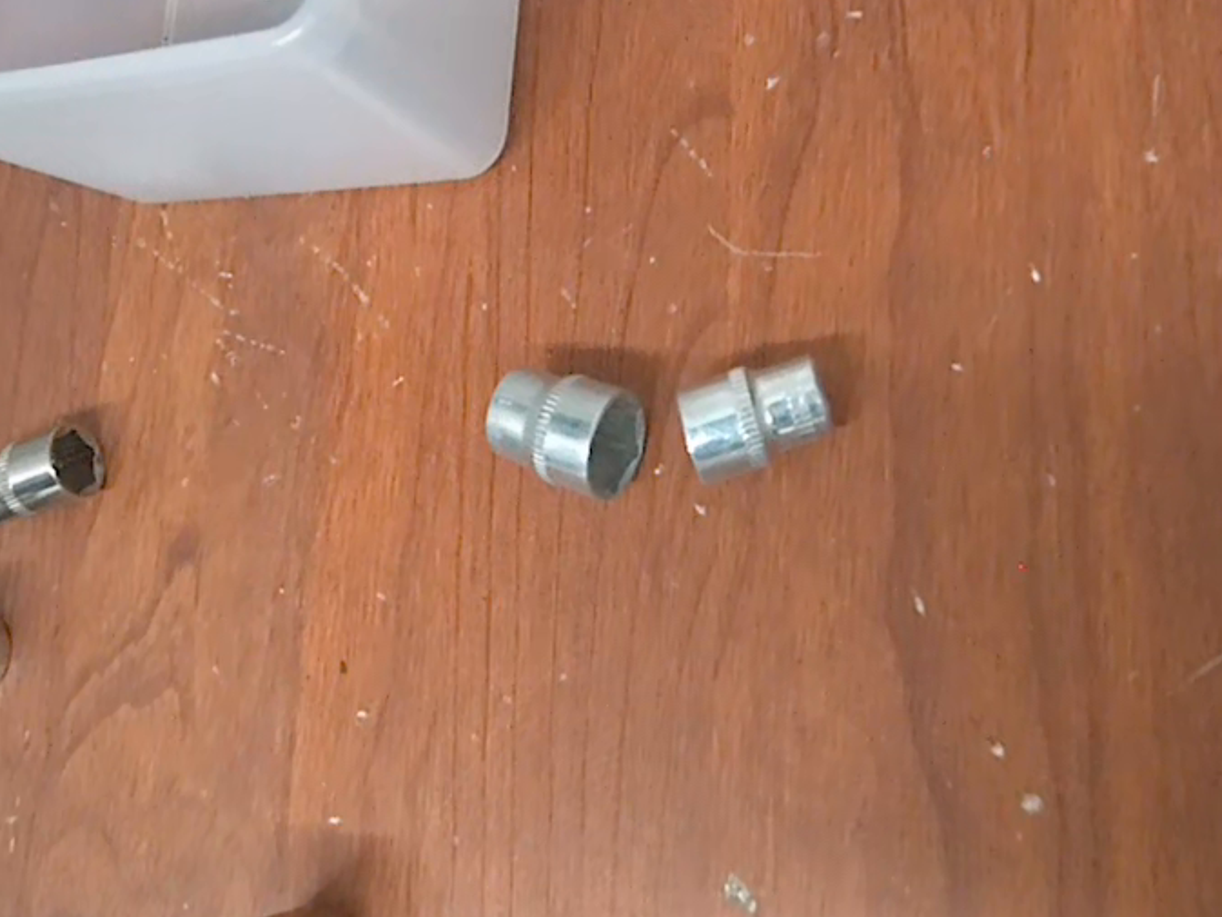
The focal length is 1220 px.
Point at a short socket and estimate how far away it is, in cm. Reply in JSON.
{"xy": [565, 427], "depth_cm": 20.4}
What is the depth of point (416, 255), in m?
0.243
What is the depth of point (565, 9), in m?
0.239
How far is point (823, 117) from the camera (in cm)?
21.3
